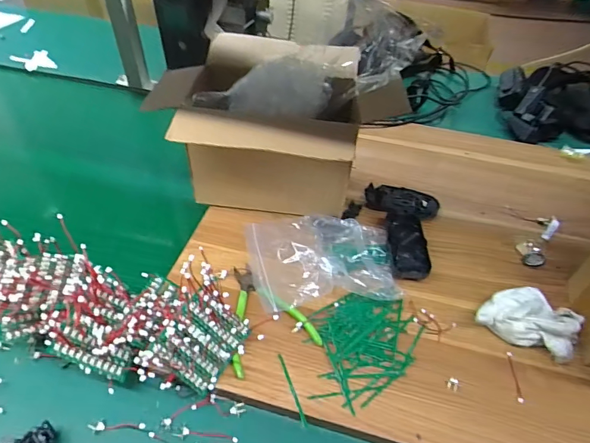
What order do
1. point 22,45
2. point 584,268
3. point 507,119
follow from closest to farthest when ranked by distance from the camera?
point 584,268 → point 507,119 → point 22,45

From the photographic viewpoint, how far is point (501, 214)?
0.620 m

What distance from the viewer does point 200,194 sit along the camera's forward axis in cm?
61.5

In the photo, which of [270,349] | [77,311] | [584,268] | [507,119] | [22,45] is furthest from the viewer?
[22,45]

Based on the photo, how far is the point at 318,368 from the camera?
0.467m

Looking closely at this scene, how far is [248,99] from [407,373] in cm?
39.0

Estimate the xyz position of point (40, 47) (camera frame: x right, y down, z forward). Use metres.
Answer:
(-0.659, -0.451, 1.048)

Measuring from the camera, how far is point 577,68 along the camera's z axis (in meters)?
0.914

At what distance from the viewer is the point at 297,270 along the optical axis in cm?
55.0

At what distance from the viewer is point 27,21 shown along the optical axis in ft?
3.782

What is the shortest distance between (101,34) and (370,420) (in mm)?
1254

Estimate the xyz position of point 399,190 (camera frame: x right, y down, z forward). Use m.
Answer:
(0.176, -0.052, 0.680)

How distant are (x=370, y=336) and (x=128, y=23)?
777 millimetres

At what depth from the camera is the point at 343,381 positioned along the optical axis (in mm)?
451

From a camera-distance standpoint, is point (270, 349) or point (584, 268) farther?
point (584, 268)

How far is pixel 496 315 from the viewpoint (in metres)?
0.502

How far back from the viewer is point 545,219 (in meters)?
0.647

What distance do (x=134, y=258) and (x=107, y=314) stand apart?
2.300 ft

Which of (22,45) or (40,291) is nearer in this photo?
(40,291)

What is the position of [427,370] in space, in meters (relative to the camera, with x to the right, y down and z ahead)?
(0.154, 0.173, 0.470)

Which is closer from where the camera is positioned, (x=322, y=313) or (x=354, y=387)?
(x=354, y=387)

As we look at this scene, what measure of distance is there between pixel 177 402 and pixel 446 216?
18.39 inches

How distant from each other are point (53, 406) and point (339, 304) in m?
0.348
